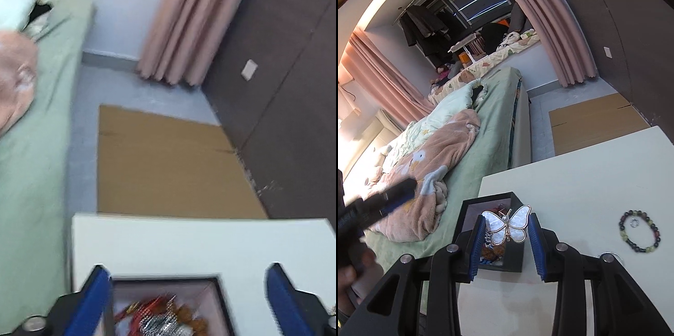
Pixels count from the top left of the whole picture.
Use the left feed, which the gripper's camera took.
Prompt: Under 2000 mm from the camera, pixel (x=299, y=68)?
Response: yes

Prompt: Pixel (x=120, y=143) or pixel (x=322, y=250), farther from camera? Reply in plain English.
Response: The more distant is pixel (x=120, y=143).

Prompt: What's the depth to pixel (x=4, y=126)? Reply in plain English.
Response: Roughly 375 mm.

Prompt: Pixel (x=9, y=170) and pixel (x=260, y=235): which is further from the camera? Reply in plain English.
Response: Probably pixel (x=260, y=235).

